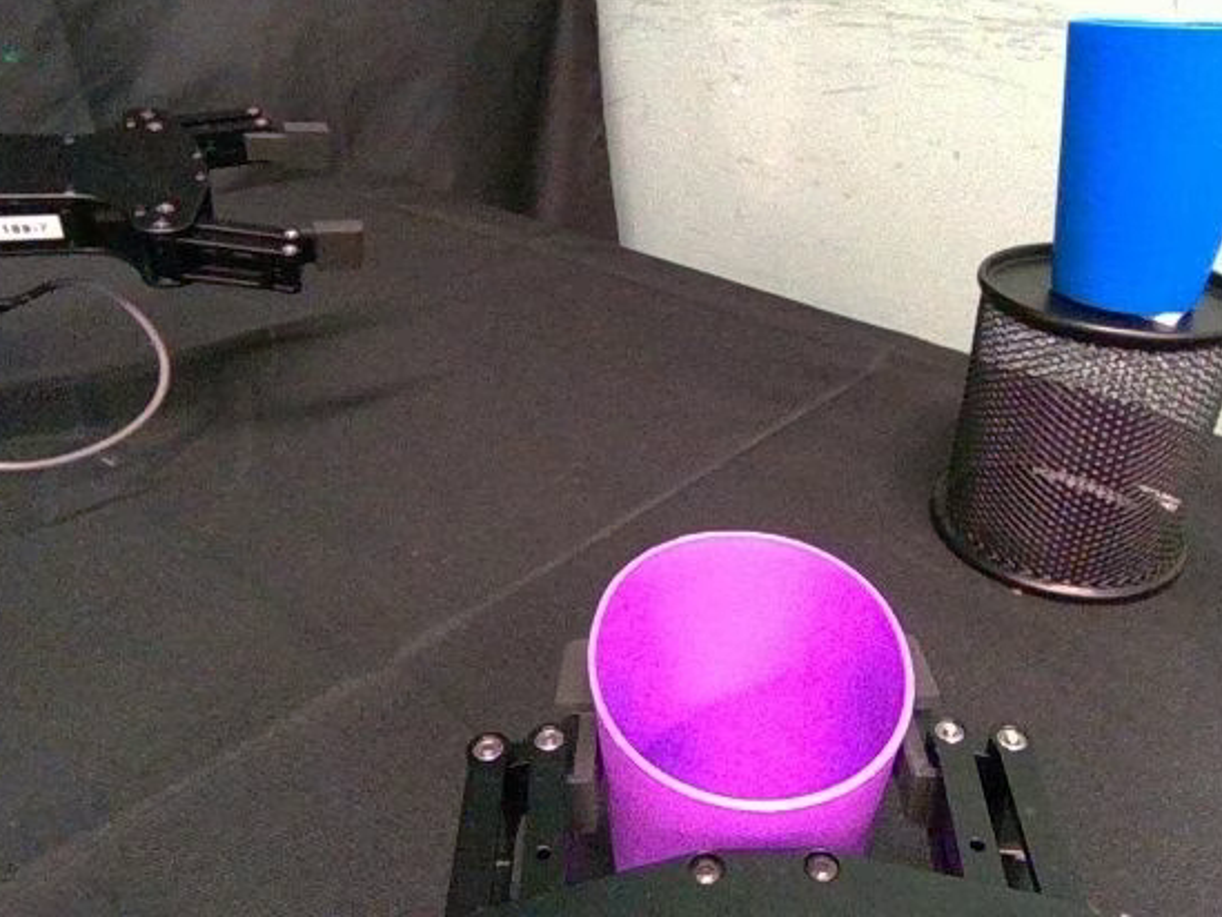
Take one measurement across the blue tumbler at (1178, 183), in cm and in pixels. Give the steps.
True size ~ 8.4 cm
Edge pixels: (1170, 314), (1189, 23)
Size in pixels = sqrt((1189 - 1170)**2 + (314 - 23)**2) = 292 px
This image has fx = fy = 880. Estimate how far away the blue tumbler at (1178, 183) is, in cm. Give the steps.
Depth = focal length * true size / size in pixels = 880 * 8.4 / 292 = 25.3 cm
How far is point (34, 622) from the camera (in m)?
0.275
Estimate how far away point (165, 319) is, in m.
0.503
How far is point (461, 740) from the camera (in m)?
0.237
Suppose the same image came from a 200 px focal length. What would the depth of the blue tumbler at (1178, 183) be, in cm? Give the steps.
Depth = focal length * true size / size in pixels = 200 * 8.4 / 292 = 5.8 cm
